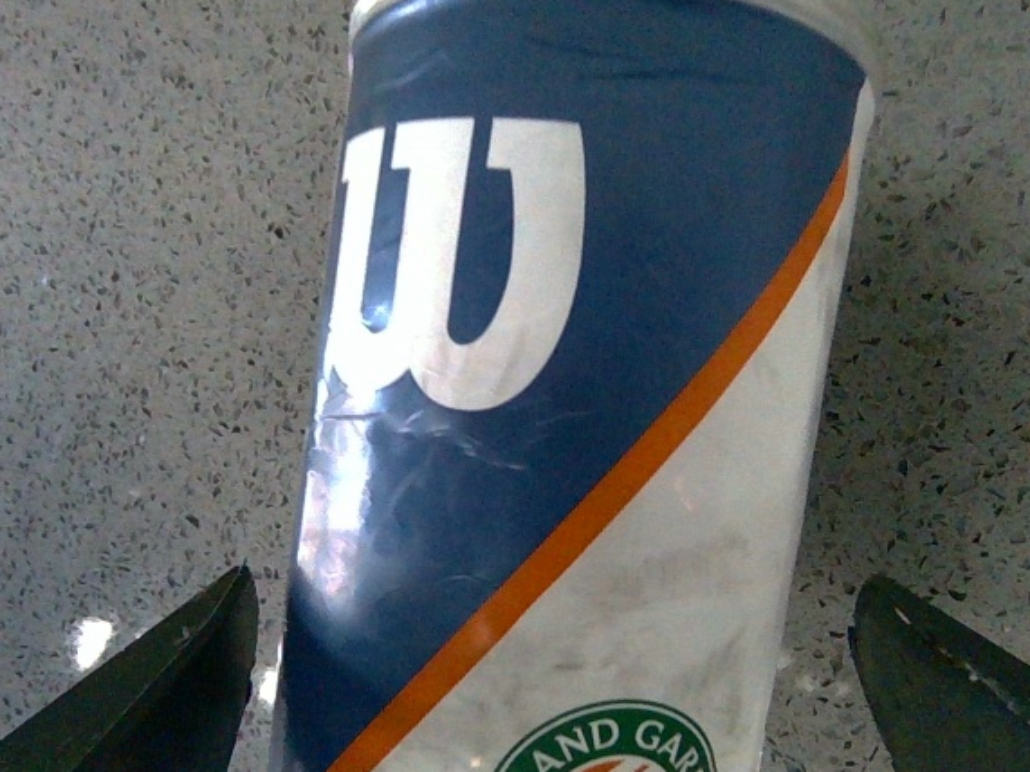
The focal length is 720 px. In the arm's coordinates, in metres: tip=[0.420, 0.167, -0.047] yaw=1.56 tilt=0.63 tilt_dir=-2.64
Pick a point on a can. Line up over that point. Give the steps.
Can: at (576, 424)
Where the gripper would land: (541, 592)
Error right in the picture ≈ 0.011 m
Error up in the picture ≈ 0.023 m
Picture right, in the arm's axes = (cos(yaw), sin(yaw)) = (cos(1.56), sin(1.56)) = (0.011, 1.000)
Picture up, in the arm's axes = (-sin(yaw), cos(yaw)) = (-1.000, 0.011)
Move = error right * picture right + error up * picture up = 0.011 * (0.011, 1.000) + 0.023 * (-1.000, 0.011) = (-0.023, 0.011) m
Goal = tip + move = (0.420, 0.167) + (-0.023, 0.011) = (0.397, 0.178) m
Distance to move = sqrt((-0.023)^2 + 0.011^2) = 0.025 m
Lined up before moving (within 0.02 m)? 0.025 >= 0.02, so no
